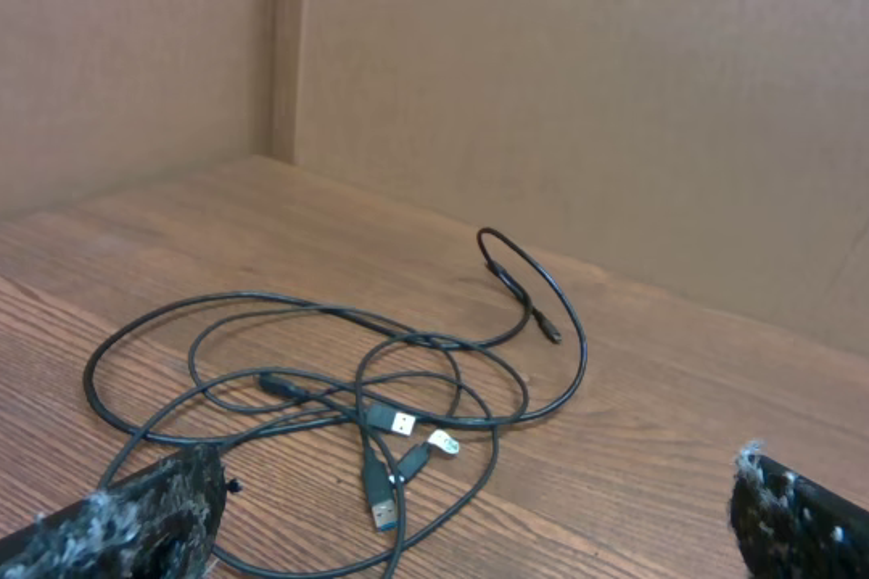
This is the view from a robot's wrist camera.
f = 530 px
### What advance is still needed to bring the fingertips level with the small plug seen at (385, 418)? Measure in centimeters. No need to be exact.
around 19cm

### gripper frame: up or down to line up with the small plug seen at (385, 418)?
down

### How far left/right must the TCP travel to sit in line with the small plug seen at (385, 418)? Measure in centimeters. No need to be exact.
left: 6cm

